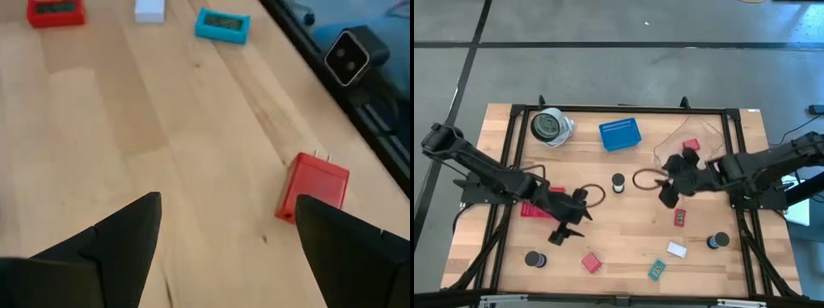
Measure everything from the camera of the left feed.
Looking down the gripper's axis, the fingertips are behind the red cube at [315, 186] by 10.7 cm.
The lateral shift required before the jaws line up with the red cube at [315, 186] is 8.2 cm to the right.
